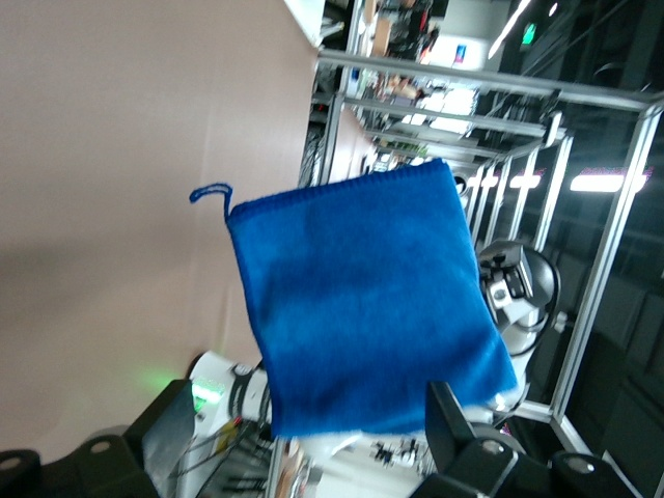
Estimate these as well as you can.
From the camera, how far is the surface at (476,82) in millimetres? 1372 mm.
From the camera, how far is the surface at (88,242) in millimetres? 554 mm.
From the camera, how far is the surface at (93,174) in millimetres? 540 mm.
From the camera, how far is the surface at (147,413) in millimetres? 125 mm.
From the camera, how far is the surface at (404,315) in millimetres? 207 mm.
From the camera, how far is the surface at (63,129) in millimetres? 478 mm.
